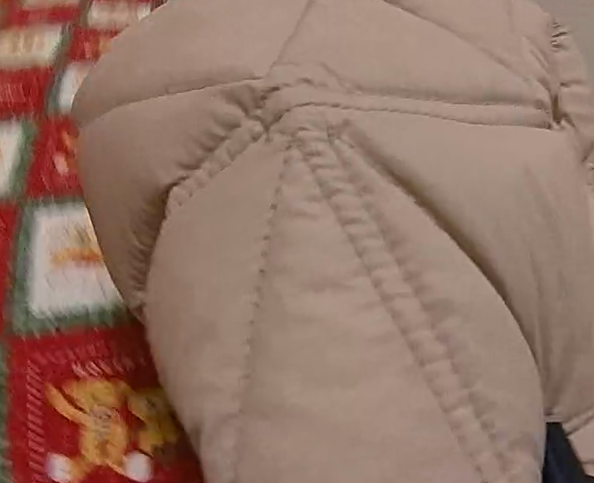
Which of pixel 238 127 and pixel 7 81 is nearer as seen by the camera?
pixel 238 127

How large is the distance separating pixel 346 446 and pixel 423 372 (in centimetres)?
1.6

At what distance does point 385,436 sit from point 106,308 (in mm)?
179

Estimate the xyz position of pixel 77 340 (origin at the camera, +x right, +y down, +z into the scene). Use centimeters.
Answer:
(-9.5, 3.8, 20.2)

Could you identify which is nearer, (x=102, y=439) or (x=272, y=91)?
(x=272, y=91)

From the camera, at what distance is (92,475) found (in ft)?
0.52

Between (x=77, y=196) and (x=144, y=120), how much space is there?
191 millimetres

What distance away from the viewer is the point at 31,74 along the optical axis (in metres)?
0.38

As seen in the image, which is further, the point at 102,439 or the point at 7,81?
the point at 7,81

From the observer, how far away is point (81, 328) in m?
0.21

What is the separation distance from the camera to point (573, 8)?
140.0 cm

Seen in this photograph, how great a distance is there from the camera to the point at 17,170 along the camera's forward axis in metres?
0.29

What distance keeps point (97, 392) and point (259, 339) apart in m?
0.13

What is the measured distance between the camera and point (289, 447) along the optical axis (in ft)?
0.23

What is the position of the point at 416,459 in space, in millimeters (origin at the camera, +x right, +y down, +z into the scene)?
(16, 31, 67)

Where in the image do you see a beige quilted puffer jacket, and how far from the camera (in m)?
(384, 260), 0.081 m

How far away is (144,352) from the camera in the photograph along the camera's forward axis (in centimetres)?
20.4

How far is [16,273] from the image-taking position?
224 mm
